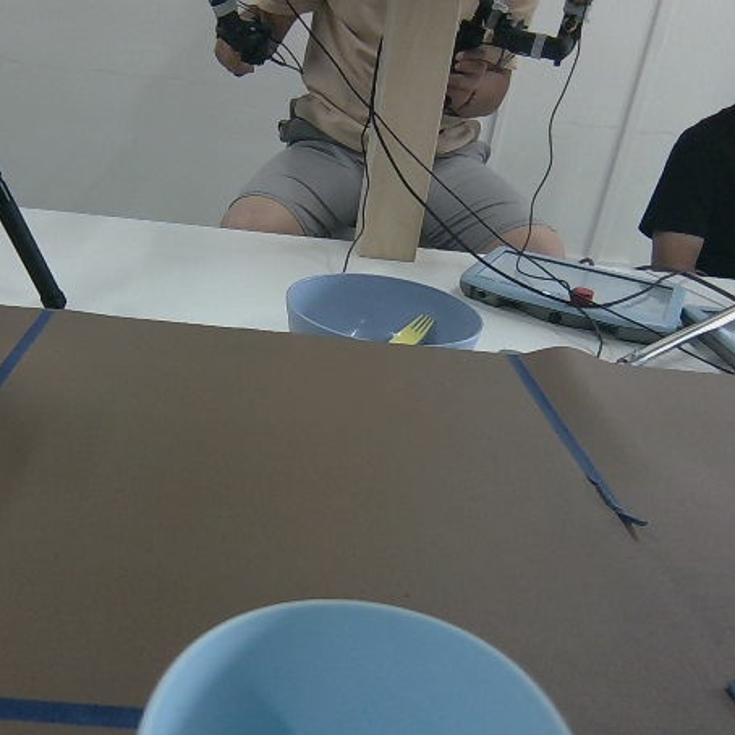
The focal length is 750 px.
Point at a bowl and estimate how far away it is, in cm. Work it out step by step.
Pixel: (356, 306)
Opposite edges: (286, 300), (480, 317)
Apparent span = √((480 − 286)² + (317 − 300)²) = 195 px
True span ≈ 19.6 cm
Depth = focal length × true span / apparent span = 750 × 19.6 / 195 = 75.4 cm
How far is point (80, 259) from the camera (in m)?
1.064
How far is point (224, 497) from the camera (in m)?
0.427
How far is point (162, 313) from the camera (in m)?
0.922
